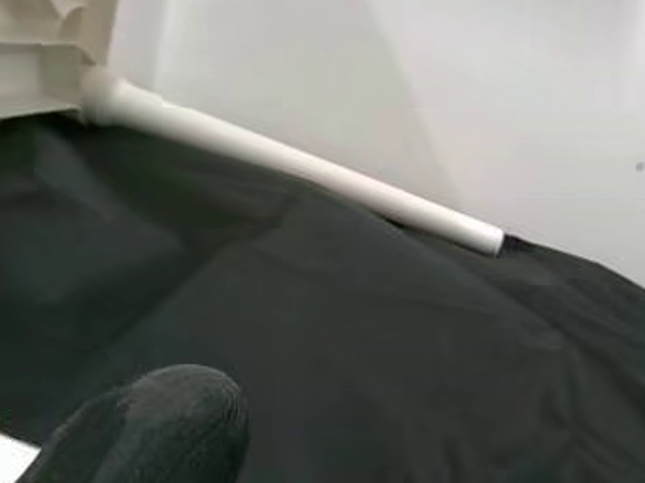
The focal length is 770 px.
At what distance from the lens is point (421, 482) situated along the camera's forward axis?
275mm

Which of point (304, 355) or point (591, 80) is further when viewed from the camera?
point (591, 80)

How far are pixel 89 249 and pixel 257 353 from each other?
0.406 ft

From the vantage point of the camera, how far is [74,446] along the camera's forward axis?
0.07 meters

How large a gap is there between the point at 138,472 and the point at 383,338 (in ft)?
1.06

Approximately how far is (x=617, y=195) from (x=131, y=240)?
0.45 metres

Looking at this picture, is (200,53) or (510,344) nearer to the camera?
(510,344)

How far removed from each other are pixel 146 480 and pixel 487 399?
11.85 inches

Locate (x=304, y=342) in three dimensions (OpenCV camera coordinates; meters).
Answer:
(-0.009, 0.047, 0.357)

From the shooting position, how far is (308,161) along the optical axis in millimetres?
670

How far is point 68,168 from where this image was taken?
1.750 feet

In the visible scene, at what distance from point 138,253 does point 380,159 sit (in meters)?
0.36

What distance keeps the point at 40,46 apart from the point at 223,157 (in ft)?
0.55

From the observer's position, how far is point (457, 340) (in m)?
0.41

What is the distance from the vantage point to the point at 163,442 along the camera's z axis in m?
0.08

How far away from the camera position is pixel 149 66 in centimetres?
76.3

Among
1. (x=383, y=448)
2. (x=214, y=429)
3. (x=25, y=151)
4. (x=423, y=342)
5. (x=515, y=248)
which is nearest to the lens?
(x=214, y=429)

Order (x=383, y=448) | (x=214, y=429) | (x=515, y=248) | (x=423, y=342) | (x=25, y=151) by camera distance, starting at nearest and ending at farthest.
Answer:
(x=214, y=429)
(x=383, y=448)
(x=423, y=342)
(x=25, y=151)
(x=515, y=248)

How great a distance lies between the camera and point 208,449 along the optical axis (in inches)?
3.32

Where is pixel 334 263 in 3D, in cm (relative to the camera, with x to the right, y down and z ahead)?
(0.7, 1.3, 47.0)

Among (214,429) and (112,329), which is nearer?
(214,429)

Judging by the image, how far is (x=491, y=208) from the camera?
2.331ft

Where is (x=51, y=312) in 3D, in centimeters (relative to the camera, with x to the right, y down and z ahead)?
(-11.2, 3.0, 32.8)
